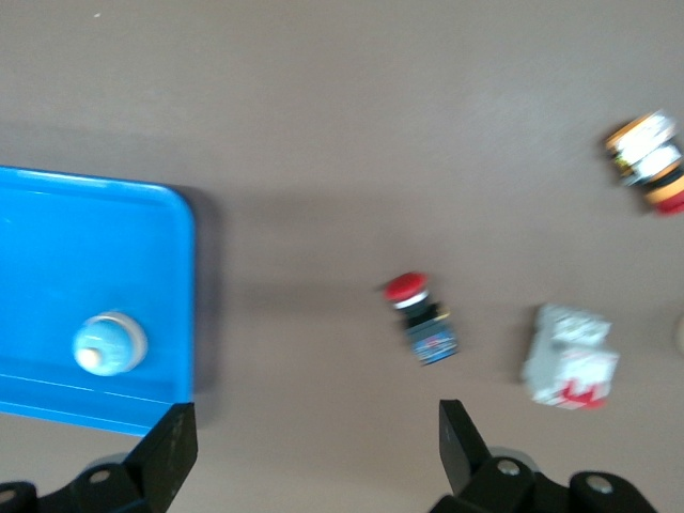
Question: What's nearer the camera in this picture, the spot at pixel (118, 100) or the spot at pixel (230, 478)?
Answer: The spot at pixel (118, 100)

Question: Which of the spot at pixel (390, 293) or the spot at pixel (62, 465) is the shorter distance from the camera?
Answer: The spot at pixel (390, 293)

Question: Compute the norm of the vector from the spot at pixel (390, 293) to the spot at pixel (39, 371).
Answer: ~406 mm

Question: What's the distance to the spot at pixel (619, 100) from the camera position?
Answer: ~329 mm

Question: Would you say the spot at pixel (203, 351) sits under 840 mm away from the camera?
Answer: Yes

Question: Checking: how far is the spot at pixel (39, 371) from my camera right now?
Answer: ~459 mm

